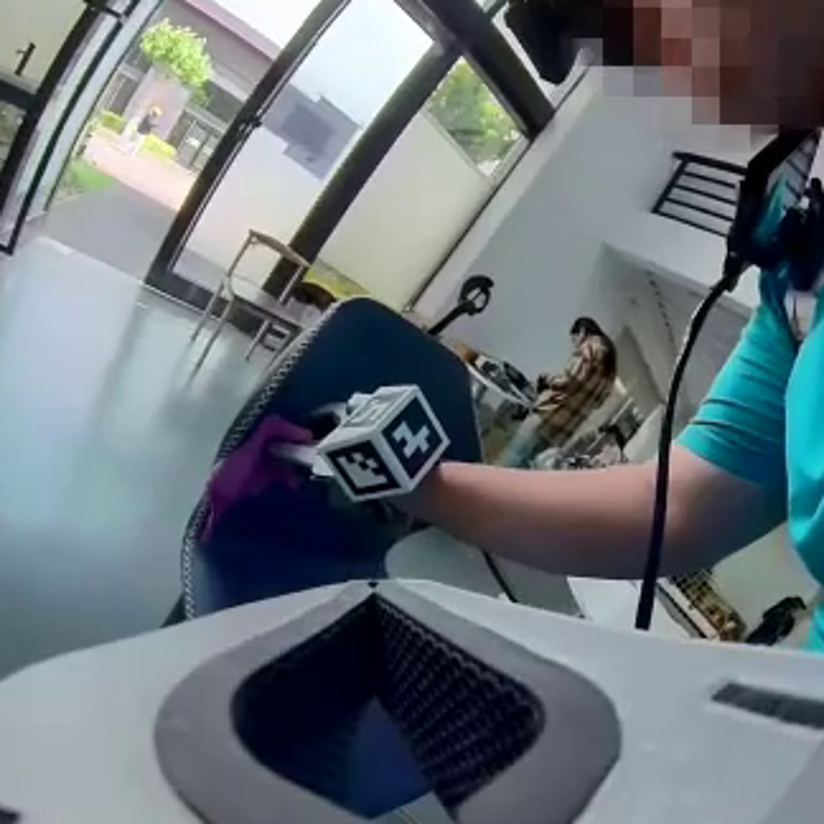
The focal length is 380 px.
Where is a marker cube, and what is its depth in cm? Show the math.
Position in the image: (385, 451)
Opposite edges: (337, 477), (436, 415)
Span in the image = sqrt((436 - 337)^2 + (477 - 415)^2) = 117 px
Actual span: about 10.4 cm
Depth = focal length * actual span / span in the image = 380 * 10.4 / 117 = 33.8 cm
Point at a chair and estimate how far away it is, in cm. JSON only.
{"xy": [301, 550], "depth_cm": 58.6}
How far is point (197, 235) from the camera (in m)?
2.186
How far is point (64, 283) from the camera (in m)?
1.631
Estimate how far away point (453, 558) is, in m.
2.006
